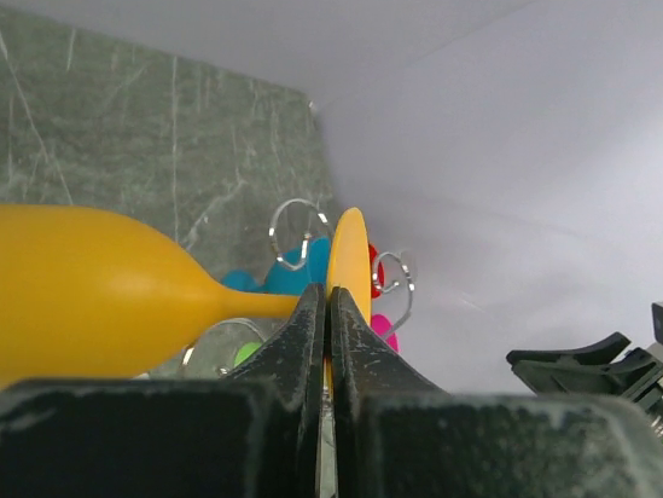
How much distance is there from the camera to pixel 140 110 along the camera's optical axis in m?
0.62

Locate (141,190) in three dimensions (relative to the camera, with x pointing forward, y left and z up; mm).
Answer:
(593, 239, 74)

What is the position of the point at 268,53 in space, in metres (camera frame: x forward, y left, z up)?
(0.755, 0.102, 0.316)

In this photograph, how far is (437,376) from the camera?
910 mm

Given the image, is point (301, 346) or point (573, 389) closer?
point (301, 346)

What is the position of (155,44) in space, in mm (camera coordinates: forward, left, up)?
(655, 248, 289)

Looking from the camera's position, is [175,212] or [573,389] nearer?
[573,389]

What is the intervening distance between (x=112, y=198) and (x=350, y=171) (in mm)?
515

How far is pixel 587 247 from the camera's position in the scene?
0.75 meters

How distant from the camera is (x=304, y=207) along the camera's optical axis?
2.826 feet

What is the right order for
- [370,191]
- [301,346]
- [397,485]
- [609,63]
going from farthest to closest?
[370,191] → [609,63] → [301,346] → [397,485]

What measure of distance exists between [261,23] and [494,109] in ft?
1.36

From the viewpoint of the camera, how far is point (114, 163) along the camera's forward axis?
0.57 m

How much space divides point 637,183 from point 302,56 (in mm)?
566

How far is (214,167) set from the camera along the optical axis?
70.3 cm

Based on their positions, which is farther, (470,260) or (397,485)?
(470,260)

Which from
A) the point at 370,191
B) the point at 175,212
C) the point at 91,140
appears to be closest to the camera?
the point at 91,140

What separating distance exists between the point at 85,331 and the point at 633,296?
788mm

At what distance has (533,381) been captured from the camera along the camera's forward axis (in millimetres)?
459

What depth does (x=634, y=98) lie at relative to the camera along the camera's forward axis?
0.69m

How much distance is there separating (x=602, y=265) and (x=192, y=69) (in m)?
0.71

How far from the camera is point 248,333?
67.9 cm

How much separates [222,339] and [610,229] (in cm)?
60.8
